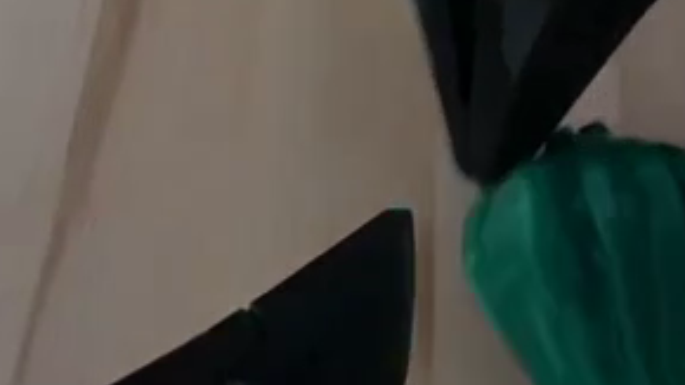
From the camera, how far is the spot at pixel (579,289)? It's roughly 12.7 centimeters from the lens.
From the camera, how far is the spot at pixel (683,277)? It's roughly 12.6 centimeters from the lens.
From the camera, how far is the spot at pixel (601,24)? It's roughly 11.5 centimeters from the lens.
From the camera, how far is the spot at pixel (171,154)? It's roughly 20.5 centimeters from the lens.
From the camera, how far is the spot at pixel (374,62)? It's roughly 20.3 centimeters from the lens.
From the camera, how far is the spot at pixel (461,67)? It's roughly 13.5 centimeters from the lens.
